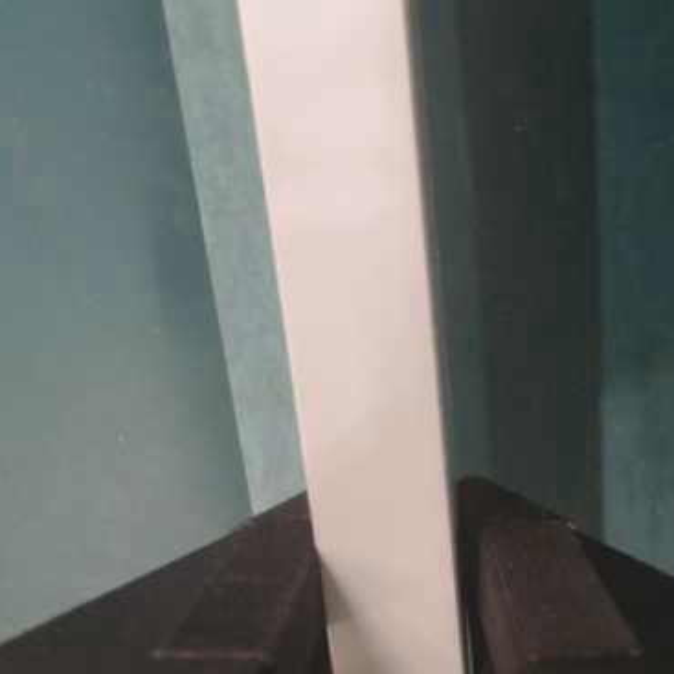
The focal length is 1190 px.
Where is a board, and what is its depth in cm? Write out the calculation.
Location: (344, 276)
Opposite edges: (299, 434), (441, 422)
Size in the image = √((441 - 299)² + (434 - 422)²) = 143 px
Real size ≈ 1.4 cm
Distance = focal length × real size / size in the image = 1190 × 1.4 / 143 = 11.7 cm
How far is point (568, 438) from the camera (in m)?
0.17
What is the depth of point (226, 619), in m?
0.10
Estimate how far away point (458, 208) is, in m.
0.15
